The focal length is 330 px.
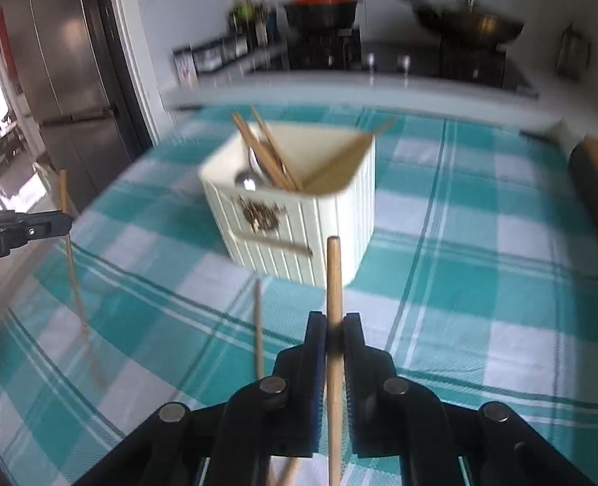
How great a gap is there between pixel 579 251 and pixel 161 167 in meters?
0.736

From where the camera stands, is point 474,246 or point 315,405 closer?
point 315,405

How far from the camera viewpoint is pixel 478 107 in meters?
0.544

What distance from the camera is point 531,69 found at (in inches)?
27.89

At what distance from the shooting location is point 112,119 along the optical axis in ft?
2.961

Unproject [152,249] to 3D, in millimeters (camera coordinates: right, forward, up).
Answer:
(-214, 441, -11)

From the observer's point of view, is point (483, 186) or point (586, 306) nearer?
point (586, 306)

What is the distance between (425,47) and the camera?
2.886ft

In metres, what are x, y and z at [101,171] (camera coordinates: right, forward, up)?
(-0.834, 1.160, 0.287)

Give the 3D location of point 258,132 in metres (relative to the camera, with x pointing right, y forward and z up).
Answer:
(-0.051, 0.379, 0.134)

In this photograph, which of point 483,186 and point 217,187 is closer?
point 217,187

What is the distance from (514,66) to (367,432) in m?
1.071

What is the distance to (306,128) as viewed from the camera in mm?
363

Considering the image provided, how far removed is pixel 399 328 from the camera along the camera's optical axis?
304mm

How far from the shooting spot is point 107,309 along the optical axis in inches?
14.63

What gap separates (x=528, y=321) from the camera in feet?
0.900

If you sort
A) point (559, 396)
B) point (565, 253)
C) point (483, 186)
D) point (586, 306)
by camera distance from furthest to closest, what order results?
1. point (483, 186)
2. point (565, 253)
3. point (586, 306)
4. point (559, 396)

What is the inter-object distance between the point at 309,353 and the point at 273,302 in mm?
257

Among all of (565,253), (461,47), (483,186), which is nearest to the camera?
(565,253)

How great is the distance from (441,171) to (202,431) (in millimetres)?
499

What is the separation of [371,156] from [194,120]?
605 mm

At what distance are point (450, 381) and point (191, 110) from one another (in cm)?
91.0

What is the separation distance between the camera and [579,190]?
1.276 feet
